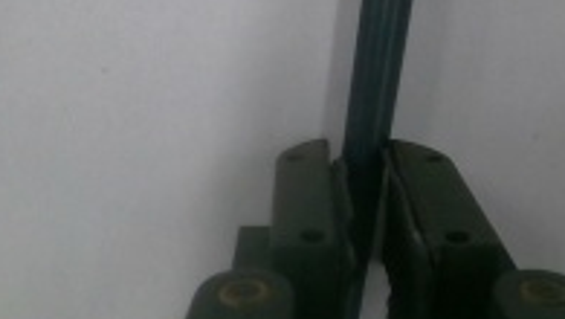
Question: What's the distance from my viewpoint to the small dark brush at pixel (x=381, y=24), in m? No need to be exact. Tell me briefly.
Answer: Estimated at 0.09 metres.

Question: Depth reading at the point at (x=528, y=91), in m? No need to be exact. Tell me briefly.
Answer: Roughly 0.11 metres from the viewpoint.

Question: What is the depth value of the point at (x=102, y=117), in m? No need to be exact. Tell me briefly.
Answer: It's roughly 0.11 metres from the lens.

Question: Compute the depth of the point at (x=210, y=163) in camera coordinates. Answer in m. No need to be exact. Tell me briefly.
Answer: Maybe 0.11 metres.

